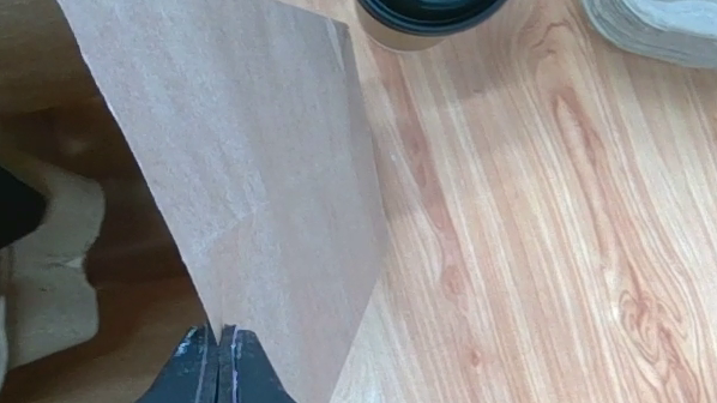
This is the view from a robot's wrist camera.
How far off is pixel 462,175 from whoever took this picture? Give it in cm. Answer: Close to 49.8 centimeters.
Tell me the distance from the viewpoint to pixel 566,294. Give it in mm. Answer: It's about 498 millimeters away.
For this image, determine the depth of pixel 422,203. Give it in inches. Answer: It's about 19.5 inches away.
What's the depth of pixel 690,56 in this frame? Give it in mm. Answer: The depth is 458 millimeters.
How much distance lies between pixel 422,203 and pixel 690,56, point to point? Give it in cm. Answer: My estimate is 16.2 centimeters.
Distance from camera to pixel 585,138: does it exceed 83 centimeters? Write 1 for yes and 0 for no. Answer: 0
